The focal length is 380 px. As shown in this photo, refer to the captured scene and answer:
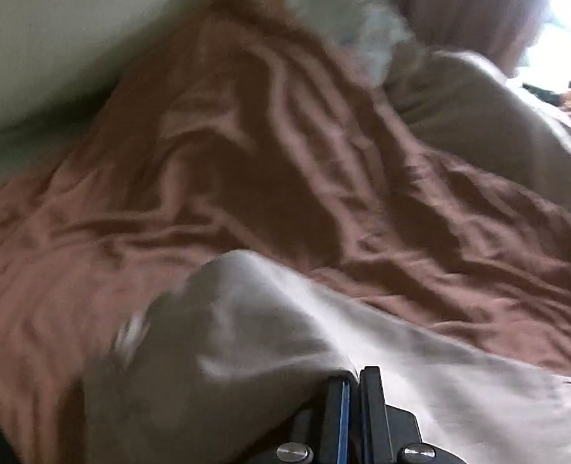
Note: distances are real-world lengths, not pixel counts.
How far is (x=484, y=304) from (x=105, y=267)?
0.43m

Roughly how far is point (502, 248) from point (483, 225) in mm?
49

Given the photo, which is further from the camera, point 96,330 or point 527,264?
point 527,264

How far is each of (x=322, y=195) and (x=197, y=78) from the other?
0.854 feet

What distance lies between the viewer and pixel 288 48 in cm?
57.0

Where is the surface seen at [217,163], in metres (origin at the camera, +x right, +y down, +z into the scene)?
(-0.083, -0.083, 0.450)

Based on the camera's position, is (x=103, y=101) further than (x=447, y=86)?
No

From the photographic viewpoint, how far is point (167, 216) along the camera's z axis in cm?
40.0

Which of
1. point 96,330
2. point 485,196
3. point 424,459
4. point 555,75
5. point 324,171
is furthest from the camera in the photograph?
point 555,75

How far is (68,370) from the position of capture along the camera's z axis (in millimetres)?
241

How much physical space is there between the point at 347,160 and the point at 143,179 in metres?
0.26

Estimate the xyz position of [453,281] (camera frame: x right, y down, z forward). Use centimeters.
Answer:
(21.1, 6.0, 44.4)

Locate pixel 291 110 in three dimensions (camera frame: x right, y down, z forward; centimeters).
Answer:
(0.4, -16.6, 50.5)

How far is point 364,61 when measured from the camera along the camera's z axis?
2.355ft

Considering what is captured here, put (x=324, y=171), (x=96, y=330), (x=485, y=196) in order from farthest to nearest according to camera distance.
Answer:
(x=485, y=196), (x=324, y=171), (x=96, y=330)

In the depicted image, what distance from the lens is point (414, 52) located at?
796 mm

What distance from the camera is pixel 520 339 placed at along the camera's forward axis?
388 mm

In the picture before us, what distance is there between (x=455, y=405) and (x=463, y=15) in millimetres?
1321

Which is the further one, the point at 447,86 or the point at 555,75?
the point at 555,75

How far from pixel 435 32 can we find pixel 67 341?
1.38 m

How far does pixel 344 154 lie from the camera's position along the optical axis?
504 millimetres

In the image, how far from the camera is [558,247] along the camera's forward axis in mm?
526

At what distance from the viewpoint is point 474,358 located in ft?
1.04
